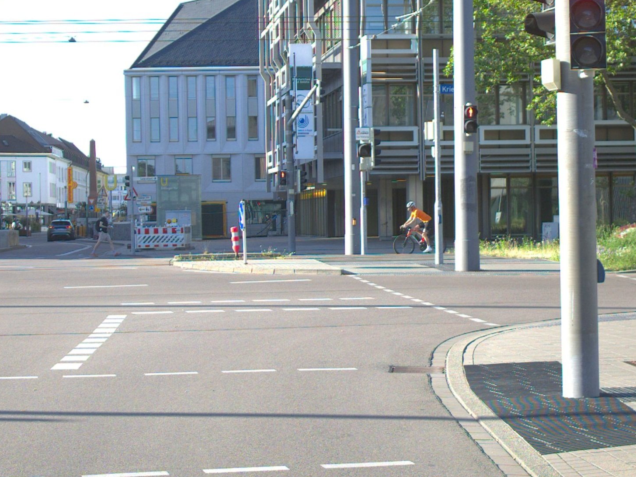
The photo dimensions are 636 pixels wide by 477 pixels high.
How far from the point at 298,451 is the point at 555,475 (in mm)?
1628

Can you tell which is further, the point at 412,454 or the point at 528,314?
the point at 528,314

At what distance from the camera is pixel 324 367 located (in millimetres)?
13735

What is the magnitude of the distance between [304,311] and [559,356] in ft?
22.1

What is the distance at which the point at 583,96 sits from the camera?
224 ft

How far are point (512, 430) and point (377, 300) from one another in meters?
12.9

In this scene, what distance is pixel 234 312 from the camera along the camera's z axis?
20413mm

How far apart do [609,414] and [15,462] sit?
4.34 metres

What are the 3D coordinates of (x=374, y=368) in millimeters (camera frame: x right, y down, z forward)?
(523, 1195, 13885)

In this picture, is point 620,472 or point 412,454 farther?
point 412,454

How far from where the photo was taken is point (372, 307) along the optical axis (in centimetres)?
2142

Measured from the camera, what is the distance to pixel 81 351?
15.3m

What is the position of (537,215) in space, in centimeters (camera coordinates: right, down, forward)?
(1107, -114, 7589)

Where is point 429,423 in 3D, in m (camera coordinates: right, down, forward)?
(0.78, 1.28, 10.49)

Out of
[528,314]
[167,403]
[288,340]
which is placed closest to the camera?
[167,403]

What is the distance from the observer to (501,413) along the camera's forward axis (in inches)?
431

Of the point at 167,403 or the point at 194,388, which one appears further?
the point at 194,388

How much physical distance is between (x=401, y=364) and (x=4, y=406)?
14.0 ft

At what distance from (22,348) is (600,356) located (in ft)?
19.5

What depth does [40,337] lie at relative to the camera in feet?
56.5

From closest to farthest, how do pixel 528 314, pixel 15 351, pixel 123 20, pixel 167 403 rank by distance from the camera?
1. pixel 167 403
2. pixel 15 351
3. pixel 528 314
4. pixel 123 20

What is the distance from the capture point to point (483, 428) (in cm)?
1032

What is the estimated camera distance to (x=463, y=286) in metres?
25.4
